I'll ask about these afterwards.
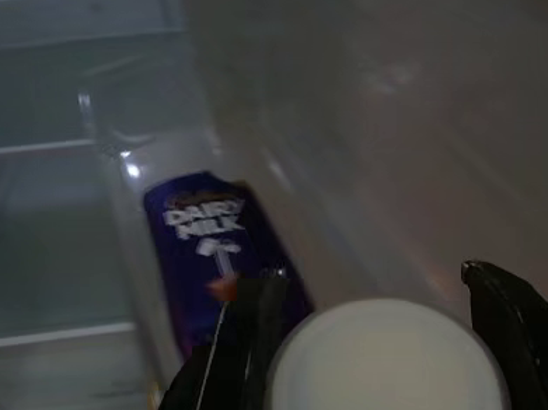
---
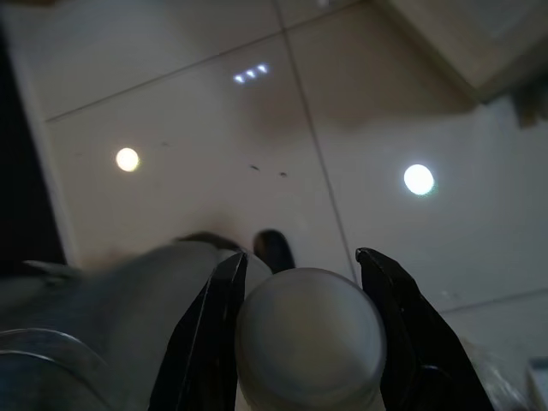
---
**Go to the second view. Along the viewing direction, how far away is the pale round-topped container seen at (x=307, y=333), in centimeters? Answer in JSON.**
{"estimate_cm": 7.8}

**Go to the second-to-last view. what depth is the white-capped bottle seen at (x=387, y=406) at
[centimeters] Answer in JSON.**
{"estimate_cm": 7.6}

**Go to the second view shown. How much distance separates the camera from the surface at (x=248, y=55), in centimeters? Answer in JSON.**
{"estimate_cm": 63.7}

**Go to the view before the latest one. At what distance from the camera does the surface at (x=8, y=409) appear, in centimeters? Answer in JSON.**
{"estimate_cm": 70.5}

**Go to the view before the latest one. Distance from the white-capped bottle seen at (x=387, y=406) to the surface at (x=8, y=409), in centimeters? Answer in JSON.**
{"estimate_cm": 73.8}

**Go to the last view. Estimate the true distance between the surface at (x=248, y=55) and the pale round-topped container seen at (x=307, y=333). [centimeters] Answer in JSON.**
{"estimate_cm": 63.5}

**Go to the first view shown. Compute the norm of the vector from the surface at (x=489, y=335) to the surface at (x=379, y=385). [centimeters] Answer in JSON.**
{"estimate_cm": 2.3}

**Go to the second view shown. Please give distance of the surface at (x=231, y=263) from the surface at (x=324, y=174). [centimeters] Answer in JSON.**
{"estimate_cm": 51.6}

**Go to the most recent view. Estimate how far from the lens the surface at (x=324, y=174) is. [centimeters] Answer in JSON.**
{"estimate_cm": 60.1}

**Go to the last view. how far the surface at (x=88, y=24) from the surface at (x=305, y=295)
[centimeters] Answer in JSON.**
{"estimate_cm": 90.8}

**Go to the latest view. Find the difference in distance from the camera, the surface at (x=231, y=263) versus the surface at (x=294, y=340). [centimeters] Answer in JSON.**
{"estimate_cm": 2.0}

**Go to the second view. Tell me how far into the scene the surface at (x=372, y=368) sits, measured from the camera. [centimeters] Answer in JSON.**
{"estimate_cm": 7.4}

